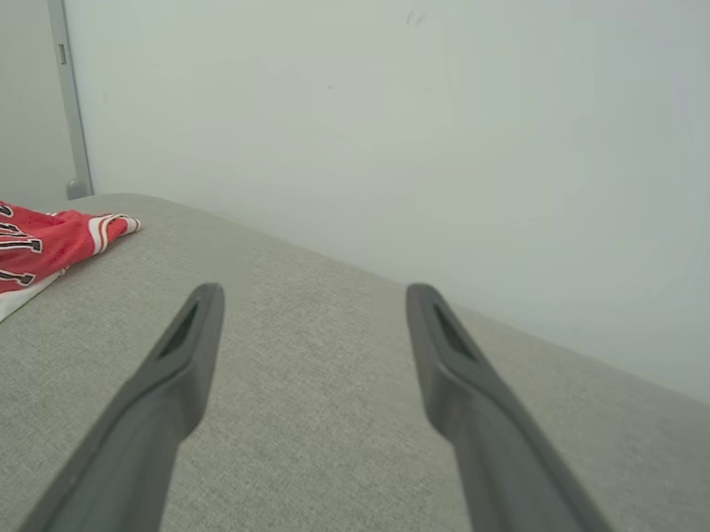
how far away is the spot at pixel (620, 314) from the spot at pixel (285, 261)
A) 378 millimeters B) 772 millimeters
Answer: A
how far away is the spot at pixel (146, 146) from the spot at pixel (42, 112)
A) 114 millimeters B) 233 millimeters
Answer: B
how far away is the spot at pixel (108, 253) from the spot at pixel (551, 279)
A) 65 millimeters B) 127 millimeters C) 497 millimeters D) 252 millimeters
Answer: C
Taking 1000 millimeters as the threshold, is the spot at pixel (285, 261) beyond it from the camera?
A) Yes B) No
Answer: B
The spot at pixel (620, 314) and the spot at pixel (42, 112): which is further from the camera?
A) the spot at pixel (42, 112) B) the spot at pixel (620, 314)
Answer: A
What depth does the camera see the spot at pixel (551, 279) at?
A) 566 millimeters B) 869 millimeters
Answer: A
